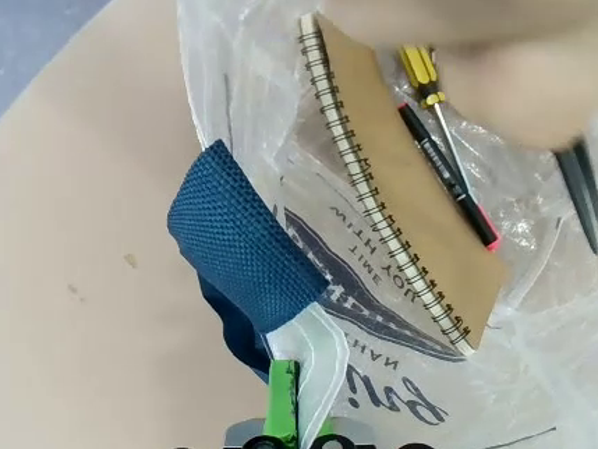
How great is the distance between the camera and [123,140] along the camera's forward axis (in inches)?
15.65

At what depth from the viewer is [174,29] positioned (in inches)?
15.74

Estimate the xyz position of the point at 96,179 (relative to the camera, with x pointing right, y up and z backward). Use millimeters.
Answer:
(-168, 40, -397)

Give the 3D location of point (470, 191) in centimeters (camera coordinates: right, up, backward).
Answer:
(12.7, 2.6, -36.2)

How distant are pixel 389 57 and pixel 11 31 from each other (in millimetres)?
1452

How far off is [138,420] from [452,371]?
10.33 inches

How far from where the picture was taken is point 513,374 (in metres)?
0.365

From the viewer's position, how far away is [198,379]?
0.387 meters

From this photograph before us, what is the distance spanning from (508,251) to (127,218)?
0.302m

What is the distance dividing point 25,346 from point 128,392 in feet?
0.348

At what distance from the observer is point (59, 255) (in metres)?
0.396

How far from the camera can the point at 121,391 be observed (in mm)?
389

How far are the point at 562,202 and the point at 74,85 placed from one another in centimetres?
41.8

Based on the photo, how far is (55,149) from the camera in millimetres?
400

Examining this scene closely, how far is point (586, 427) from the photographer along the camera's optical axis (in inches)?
14.73

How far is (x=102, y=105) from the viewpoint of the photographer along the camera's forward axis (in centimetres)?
40.0

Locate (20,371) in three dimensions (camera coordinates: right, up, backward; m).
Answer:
(-0.253, -0.126, -0.393)

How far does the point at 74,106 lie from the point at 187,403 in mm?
269
